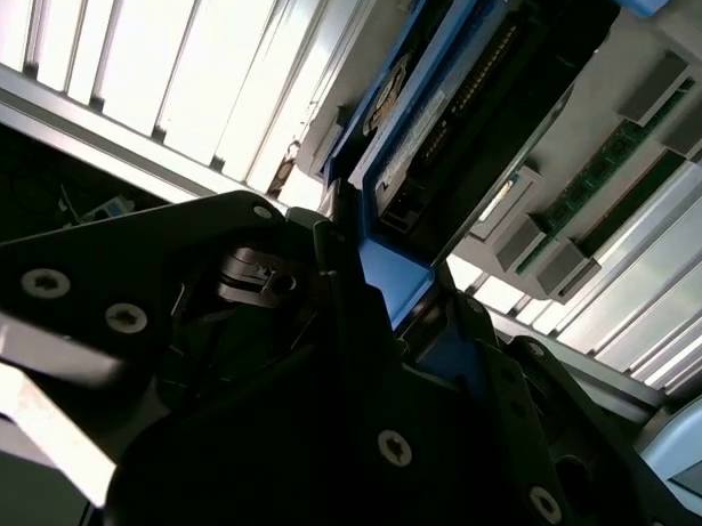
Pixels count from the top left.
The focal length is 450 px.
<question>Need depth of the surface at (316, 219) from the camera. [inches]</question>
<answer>That's 5.1 in.</answer>
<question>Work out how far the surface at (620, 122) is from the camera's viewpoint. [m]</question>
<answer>Maybe 0.263 m.</answer>
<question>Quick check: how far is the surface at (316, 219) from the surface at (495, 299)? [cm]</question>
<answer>Estimated: 24.3 cm.</answer>
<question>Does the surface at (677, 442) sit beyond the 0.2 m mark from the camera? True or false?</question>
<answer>true</answer>
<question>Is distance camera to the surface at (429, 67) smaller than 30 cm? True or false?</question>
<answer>true</answer>
